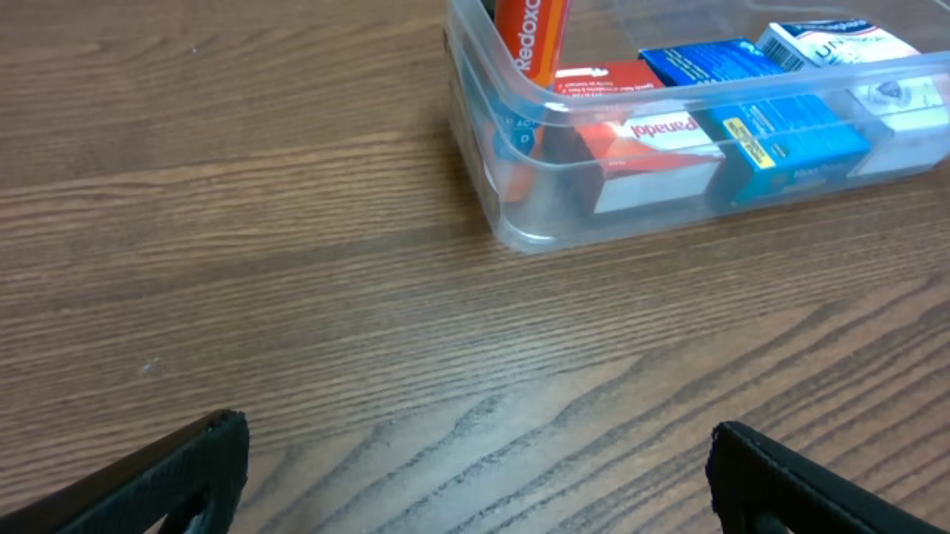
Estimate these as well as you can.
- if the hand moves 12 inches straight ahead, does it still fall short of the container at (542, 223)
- No
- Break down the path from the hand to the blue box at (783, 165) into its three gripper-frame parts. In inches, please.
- 6.1 inches to the right / 0.5 inches up / 6.7 inches forward
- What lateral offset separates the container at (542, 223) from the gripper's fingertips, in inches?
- 1.2 inches to the right
